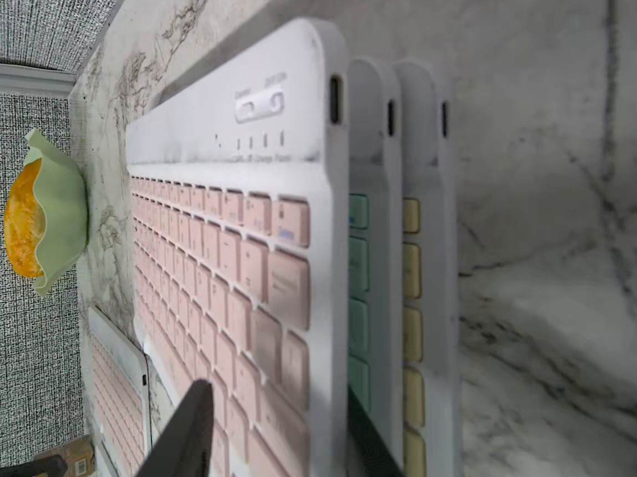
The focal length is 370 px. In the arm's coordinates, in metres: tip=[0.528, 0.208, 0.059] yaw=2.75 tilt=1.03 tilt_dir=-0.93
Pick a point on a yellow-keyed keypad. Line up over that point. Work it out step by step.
Yellow-keyed keypad: at (411, 315)
Where the gripper would land: (272, 406)
Offset right in the picture ≈ 0.014 m
Offset up in the picture ≈ 0.019 m
Picture right, in the arm's axes = (cos(yaw), sin(yaw)) = (cos(2.75), sin(2.75)) = (-0.924, 0.382)
Picture up, in the arm's axes = (-sin(yaw), cos(yaw)) = (-0.382, -0.924)
Move = offset right · picture right + offset up · picture up = 0.014 · (-0.924, 0.382) + 0.019 · (-0.382, -0.924) = (-0.020, -0.012) m
Target = tip + move = (0.528, 0.208) + (-0.020, -0.012) = (0.508, 0.196) m
Distance to move = √((-0.020)² + (-0.012)²) = 0.023 m
Already lined up (within 0.02 m)? 0.023 ≥ 0.02, so no
